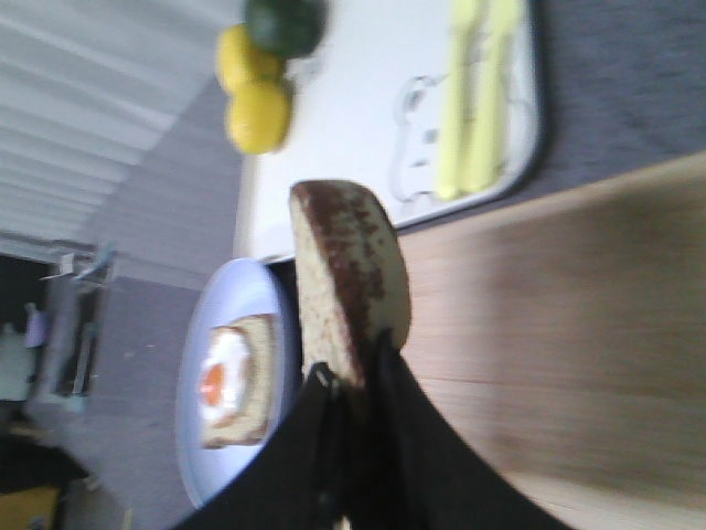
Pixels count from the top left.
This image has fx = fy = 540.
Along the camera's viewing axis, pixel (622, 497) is 198 millimeters out.
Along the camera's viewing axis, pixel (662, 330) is 199 millimeters out.
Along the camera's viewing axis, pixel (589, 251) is 229 millimeters out.
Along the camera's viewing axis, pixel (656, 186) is 212 millimeters out.
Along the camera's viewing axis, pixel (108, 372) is 979 millimeters out.
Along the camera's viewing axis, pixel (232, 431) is 456 millimeters out.
